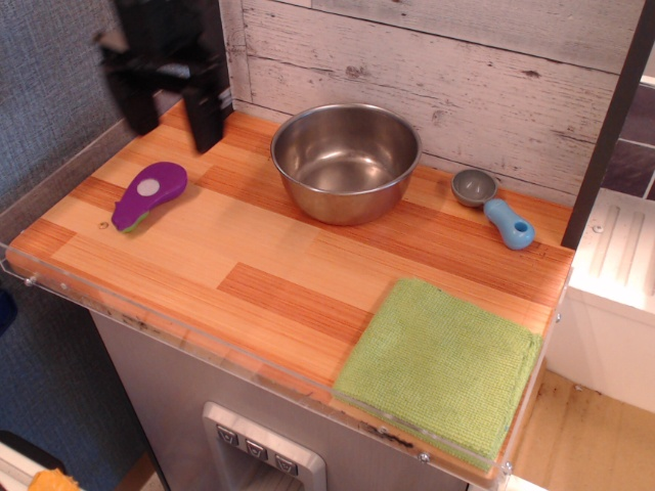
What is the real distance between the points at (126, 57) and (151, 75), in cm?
2.7
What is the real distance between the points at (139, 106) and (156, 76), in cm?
3.8
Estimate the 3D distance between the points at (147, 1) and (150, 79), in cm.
5.9
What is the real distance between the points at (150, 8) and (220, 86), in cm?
5.8
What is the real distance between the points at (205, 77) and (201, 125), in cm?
3.0
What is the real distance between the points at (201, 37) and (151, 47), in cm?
3.6
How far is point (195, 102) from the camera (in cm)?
38.1
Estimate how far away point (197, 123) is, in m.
0.393
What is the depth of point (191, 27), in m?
0.392
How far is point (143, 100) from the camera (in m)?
0.432
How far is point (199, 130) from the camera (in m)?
0.397
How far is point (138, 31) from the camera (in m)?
0.371
